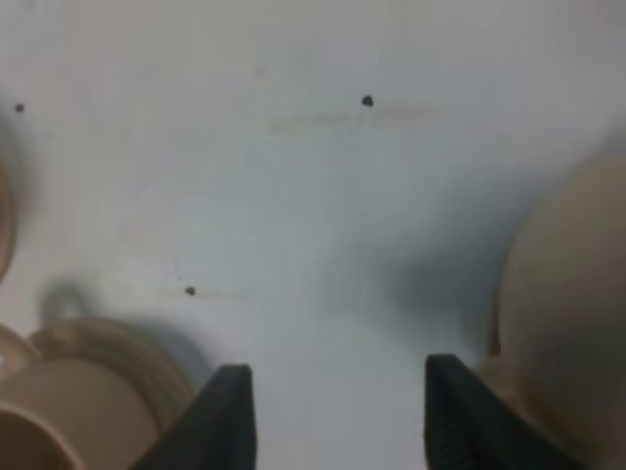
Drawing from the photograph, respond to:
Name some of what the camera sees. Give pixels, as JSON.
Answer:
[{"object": "teapot", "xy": [567, 324]}]

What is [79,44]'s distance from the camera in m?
0.187

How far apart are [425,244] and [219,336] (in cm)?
7.0

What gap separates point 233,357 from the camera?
187mm

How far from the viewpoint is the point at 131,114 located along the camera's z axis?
186mm

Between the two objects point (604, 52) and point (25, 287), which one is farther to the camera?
point (25, 287)

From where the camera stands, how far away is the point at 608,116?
0.530 feet

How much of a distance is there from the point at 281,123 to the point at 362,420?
93 mm

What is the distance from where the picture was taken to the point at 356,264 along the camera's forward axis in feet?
0.585

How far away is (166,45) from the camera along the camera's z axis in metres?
0.182

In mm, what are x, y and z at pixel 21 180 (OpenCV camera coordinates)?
(-94, -18, 193)

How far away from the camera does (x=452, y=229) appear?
0.172 meters

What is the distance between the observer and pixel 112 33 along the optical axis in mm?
185

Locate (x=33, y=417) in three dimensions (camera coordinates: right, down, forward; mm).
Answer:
(-70, 45, 149)

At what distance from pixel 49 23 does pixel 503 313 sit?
0.162 meters

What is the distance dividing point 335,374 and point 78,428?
0.238 feet
